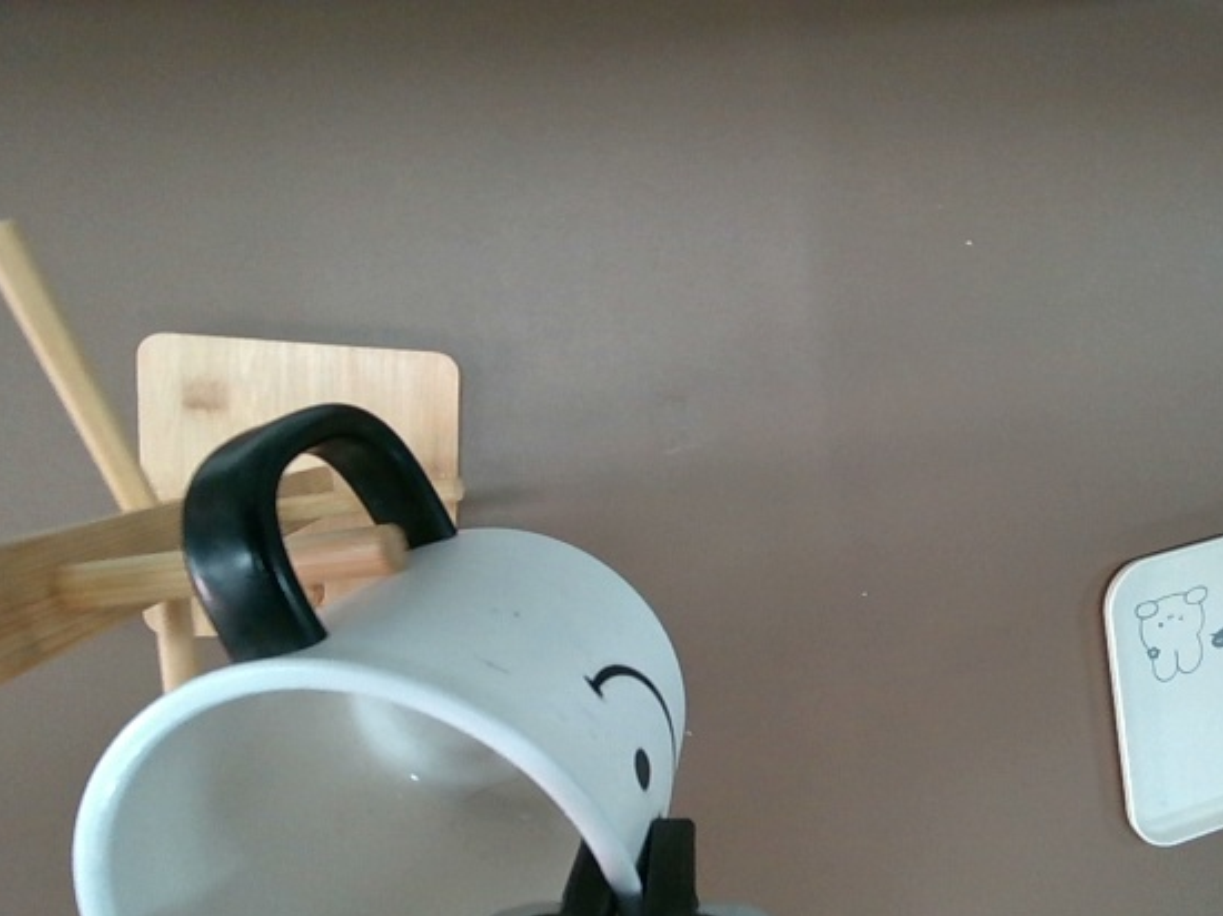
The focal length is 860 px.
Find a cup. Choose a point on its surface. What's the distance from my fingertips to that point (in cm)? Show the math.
Where the fingertips would meet: pixel (642, 869), depth: about 16.4 cm
Cup: pixel (405, 768), depth: about 21.9 cm
Ahead = object depth - fingertip depth = 21.9 - 16.4 = 5.5 cm
Right of the fingertips: about -6.4 cm
Down from the fingertips: about -0.5 cm
Straight-line distance = sqrt(ahead^2 + right^2 + down^2) = sqrt(5.5^2 + (-6.4)^2 + (-0.5)^2) = 8.5 cm
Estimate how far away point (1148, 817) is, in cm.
62.6
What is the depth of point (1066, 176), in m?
0.55
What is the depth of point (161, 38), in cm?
43.2
